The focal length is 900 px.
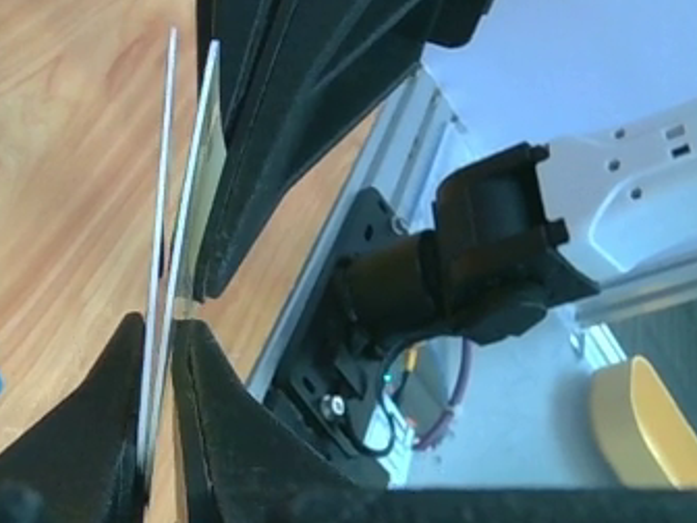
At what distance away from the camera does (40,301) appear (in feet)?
1.223

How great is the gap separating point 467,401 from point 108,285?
33.1cm

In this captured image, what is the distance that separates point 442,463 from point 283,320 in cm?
16.6

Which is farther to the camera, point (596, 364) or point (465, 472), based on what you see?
point (596, 364)

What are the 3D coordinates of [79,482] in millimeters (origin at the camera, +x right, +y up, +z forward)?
(-23, -19, 76)

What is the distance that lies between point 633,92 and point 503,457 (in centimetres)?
32.7

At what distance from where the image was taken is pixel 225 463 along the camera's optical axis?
0.273 ft

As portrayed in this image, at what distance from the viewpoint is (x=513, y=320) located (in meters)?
0.494

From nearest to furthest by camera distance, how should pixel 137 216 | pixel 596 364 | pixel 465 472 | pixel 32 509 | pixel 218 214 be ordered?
pixel 32 509, pixel 218 214, pixel 137 216, pixel 465 472, pixel 596 364

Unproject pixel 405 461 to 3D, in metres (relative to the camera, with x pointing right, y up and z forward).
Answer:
(0.031, -0.122, 0.573)

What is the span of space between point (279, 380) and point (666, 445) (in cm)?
46.4

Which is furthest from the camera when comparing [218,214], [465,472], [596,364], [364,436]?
[596,364]

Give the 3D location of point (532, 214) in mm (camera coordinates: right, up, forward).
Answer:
(90, 24, 483)

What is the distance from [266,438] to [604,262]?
1.292 ft

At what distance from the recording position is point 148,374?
0.110m

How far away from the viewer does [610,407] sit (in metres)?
0.817

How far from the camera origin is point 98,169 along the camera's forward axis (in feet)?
1.406

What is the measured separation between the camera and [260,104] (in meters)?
0.150

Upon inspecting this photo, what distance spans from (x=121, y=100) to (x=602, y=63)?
466 millimetres

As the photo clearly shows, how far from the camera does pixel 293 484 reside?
81 millimetres

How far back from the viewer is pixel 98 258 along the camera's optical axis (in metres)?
0.410

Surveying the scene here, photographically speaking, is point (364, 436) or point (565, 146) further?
point (364, 436)

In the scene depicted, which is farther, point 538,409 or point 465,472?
point 538,409
